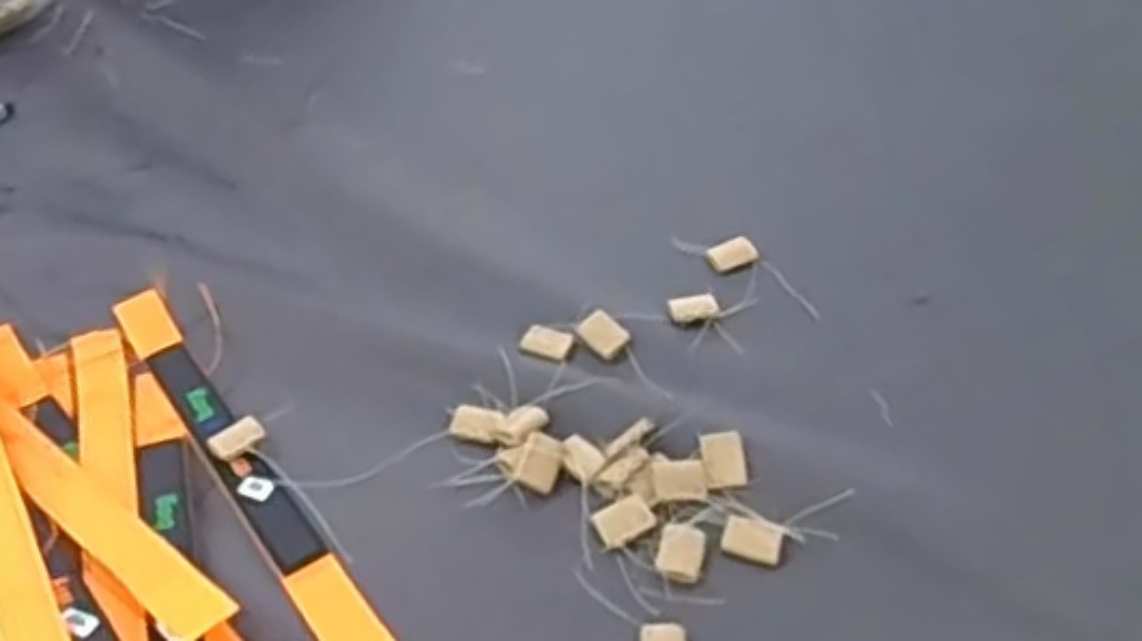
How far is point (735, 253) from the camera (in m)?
0.54
